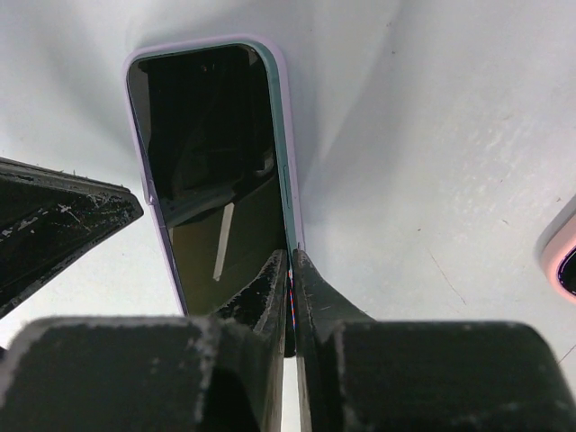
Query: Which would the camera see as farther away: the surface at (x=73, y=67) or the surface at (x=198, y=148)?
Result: The surface at (x=73, y=67).
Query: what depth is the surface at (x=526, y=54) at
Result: 117 millimetres.
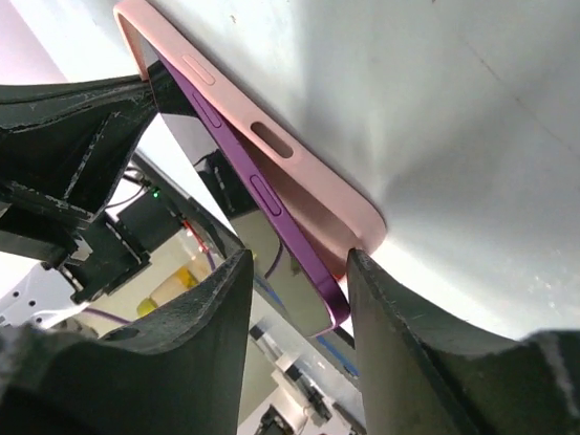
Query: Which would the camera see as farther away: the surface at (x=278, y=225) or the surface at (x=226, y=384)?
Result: The surface at (x=278, y=225).
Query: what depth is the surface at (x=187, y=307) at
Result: 91 millimetres.
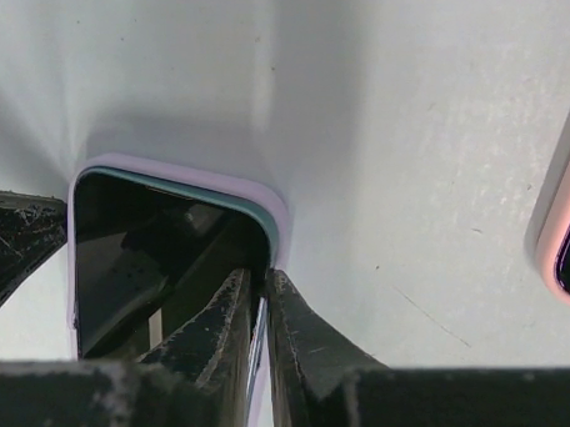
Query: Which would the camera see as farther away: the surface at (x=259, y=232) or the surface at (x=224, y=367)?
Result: The surface at (x=259, y=232).
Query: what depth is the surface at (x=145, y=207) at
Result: 163 millimetres.
